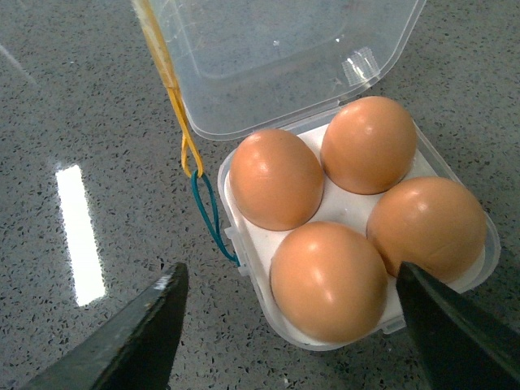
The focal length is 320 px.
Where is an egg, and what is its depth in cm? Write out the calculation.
Location: (369, 145)
Edges: (368, 97), (368, 193)
Size in pixels = 193 - 97 = 96 px
True size ≈ 4.3 cm
Depth = focal length * true size / size in pixels = 320 * 4.3 / 96 = 14.3 cm
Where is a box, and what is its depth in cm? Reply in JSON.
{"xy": [295, 87], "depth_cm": 18.0}
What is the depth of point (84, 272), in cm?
17.8
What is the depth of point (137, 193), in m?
0.199
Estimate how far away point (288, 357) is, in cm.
14.8
